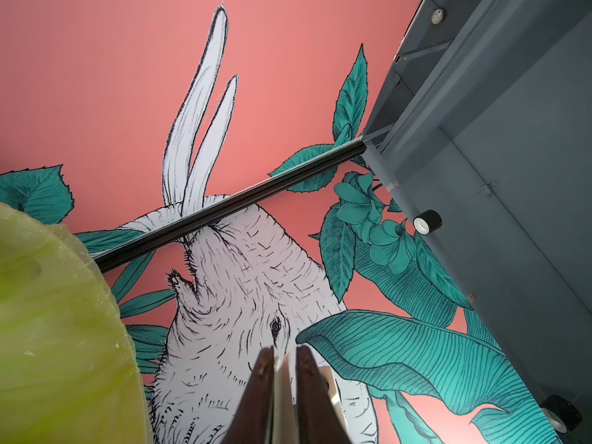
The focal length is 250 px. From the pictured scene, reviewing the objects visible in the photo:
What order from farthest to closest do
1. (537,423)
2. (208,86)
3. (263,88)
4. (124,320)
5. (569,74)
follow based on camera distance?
1. (569,74)
2. (537,423)
3. (124,320)
4. (263,88)
5. (208,86)

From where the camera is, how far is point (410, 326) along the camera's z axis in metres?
0.639

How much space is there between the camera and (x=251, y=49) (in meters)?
0.366

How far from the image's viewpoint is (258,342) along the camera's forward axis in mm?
586

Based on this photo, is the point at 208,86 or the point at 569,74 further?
the point at 569,74

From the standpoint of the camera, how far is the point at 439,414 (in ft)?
1.912

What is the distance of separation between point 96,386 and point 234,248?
1.392 ft

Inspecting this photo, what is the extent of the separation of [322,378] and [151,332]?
2.055ft

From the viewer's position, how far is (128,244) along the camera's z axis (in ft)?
1.946

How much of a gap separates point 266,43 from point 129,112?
224 mm

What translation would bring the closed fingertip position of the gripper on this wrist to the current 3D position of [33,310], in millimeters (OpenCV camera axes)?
(-250, 33, 132)

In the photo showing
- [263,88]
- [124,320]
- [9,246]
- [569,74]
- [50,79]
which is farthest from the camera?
[569,74]

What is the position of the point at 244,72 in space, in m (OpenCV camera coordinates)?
(-0.084, -0.226, 0.393)

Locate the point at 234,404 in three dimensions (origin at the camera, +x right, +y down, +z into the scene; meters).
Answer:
(-0.134, 0.368, 0.539)

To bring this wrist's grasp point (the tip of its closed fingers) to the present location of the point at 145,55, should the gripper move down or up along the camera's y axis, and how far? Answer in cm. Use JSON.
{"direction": "up", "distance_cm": 24.0}

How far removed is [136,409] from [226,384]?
1.127 ft

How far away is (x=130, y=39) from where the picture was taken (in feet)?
0.883

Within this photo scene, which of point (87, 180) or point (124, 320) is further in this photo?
point (124, 320)

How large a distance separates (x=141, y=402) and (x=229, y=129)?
0.410 m

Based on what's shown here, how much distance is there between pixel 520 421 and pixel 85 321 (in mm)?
863

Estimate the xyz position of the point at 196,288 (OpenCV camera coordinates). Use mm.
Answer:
(-249, 153, 611)

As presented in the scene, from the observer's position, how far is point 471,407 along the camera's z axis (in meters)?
0.596

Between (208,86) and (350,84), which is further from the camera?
(350,84)

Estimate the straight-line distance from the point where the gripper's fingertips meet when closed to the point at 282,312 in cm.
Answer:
54.5

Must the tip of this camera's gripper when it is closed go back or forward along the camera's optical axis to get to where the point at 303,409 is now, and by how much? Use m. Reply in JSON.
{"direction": "back", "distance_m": 0.025}

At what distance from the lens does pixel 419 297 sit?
0.668 metres

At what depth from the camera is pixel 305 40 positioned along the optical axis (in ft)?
1.337
